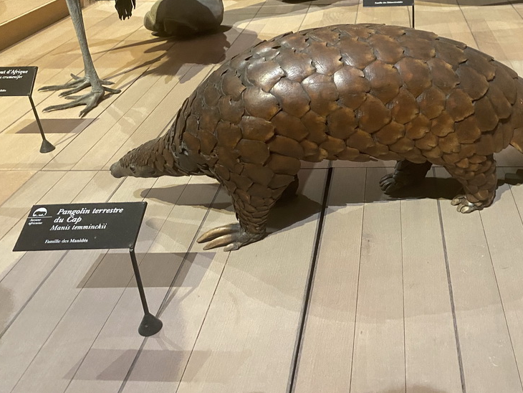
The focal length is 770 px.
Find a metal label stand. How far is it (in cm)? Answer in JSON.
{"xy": [147, 317], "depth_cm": 135.6}
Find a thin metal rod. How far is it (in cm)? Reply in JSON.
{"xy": [139, 280], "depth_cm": 133.0}
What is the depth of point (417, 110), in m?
1.41
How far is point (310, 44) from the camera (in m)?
1.43
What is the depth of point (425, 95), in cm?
140.6
